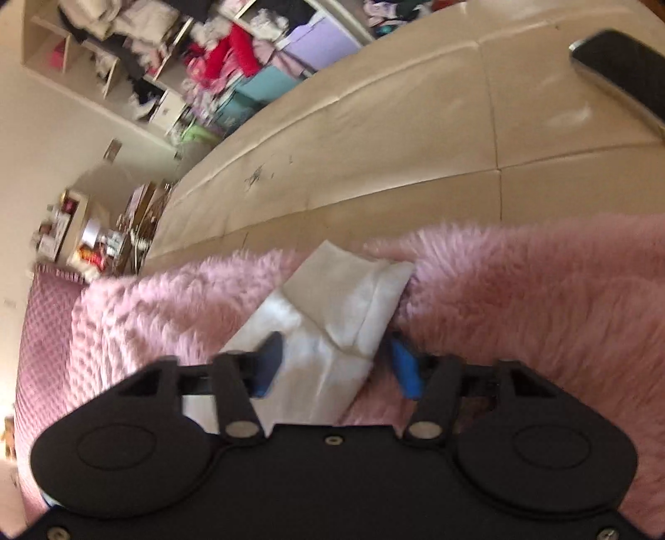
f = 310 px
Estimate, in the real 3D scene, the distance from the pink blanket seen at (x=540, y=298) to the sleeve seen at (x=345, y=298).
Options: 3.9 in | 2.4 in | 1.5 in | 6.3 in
3.9 in
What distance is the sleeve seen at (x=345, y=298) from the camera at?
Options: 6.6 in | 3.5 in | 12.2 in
6.6 in
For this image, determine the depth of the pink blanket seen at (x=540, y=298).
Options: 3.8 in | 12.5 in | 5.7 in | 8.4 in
3.8 in
